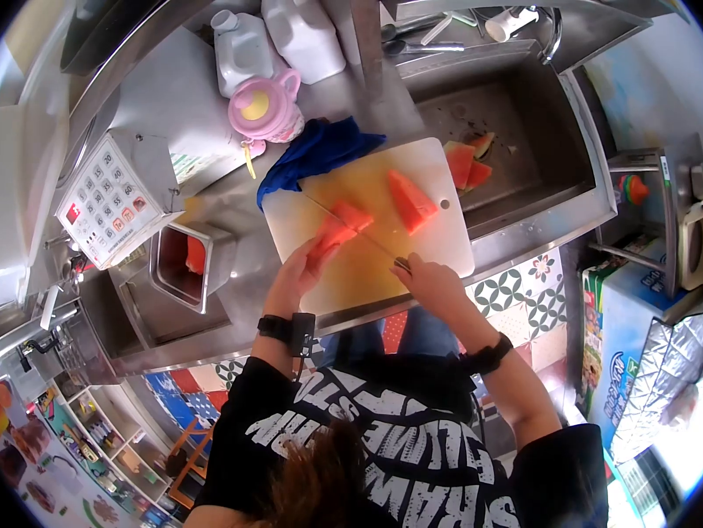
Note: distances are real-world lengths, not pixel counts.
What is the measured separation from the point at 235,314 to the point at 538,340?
1.805 m

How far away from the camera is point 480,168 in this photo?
0.691m

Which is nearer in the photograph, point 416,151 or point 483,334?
point 483,334

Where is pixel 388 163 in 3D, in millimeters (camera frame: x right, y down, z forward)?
(69, -187, 478)

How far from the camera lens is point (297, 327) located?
40.1 centimetres

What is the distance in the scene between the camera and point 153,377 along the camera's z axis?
2.161m

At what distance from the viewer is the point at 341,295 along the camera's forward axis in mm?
590

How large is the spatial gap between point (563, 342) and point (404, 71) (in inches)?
78.60

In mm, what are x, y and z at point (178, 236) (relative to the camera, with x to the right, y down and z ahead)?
(-408, -60, 538)

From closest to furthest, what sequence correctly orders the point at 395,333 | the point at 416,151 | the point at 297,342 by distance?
1. the point at 297,342
2. the point at 416,151
3. the point at 395,333

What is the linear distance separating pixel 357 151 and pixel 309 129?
103 millimetres

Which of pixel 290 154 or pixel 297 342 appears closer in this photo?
pixel 297 342

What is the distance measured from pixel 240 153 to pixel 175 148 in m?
0.162

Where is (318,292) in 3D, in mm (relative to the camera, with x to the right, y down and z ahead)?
(-73, 65, 597)

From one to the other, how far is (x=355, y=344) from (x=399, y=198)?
345 millimetres

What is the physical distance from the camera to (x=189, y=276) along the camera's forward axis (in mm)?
561

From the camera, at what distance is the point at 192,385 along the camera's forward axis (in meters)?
1.977

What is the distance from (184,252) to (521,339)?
1.791 metres

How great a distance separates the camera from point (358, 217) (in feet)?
1.488

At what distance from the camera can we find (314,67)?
39.3 centimetres

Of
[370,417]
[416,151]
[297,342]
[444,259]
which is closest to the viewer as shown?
[370,417]

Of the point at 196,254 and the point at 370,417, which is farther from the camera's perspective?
the point at 196,254

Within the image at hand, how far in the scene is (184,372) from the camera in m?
1.991
